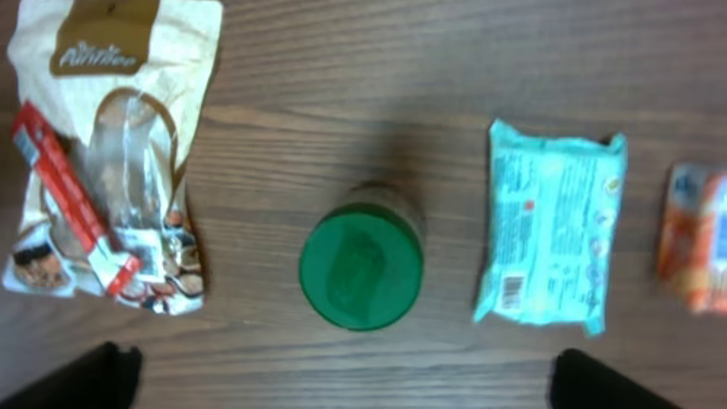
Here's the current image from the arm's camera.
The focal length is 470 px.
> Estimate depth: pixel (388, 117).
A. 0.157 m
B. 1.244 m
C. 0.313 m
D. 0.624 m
C.
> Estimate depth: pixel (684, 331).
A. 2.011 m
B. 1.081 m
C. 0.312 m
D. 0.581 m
C.
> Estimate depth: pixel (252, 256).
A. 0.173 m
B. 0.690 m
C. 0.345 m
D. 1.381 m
C.
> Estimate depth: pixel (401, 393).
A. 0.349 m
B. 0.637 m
A.
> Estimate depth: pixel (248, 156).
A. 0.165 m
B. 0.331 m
B.
